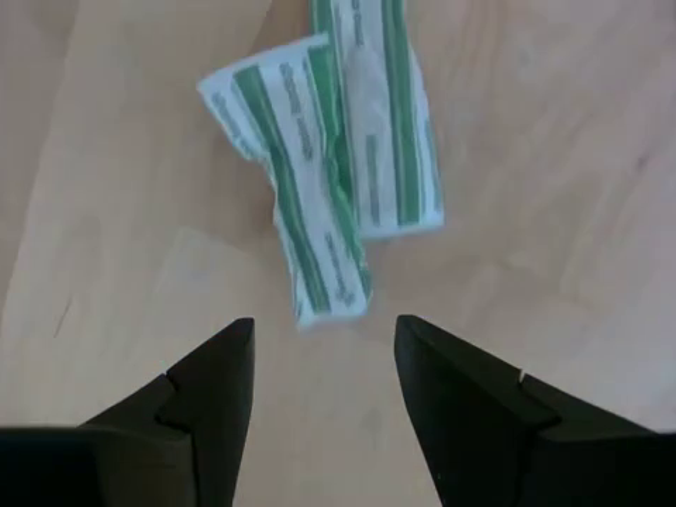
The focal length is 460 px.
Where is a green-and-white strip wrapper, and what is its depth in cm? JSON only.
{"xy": [272, 96], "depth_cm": 12.7}
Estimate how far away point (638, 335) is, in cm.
16.0
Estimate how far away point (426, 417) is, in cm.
8.8
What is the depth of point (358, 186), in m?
0.139
